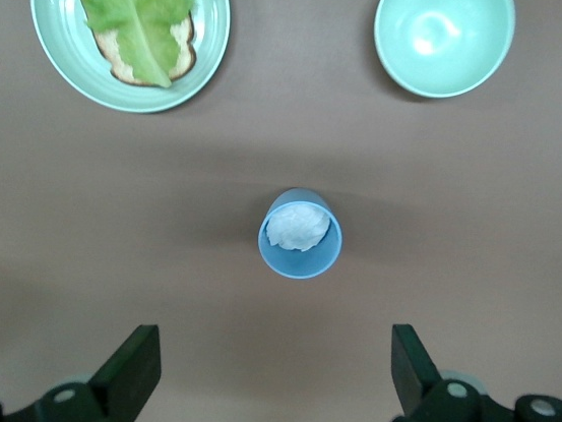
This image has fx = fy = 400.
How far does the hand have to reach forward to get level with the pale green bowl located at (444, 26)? Around 27.4 centimeters.
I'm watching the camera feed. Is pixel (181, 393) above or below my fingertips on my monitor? Below.
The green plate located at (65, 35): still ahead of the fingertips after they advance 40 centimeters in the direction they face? No.
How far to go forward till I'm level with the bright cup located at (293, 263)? Around 24.6 centimeters.
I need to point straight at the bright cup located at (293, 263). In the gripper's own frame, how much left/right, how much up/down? 0.1 centimeters to the right, 4.2 centimeters down.
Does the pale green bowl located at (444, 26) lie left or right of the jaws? Right.
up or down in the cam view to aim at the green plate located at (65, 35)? Up.
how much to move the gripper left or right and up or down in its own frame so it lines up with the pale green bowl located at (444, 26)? 16.2 centimeters to the right, 20.7 centimeters up.
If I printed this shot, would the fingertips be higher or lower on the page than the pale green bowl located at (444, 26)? Lower.
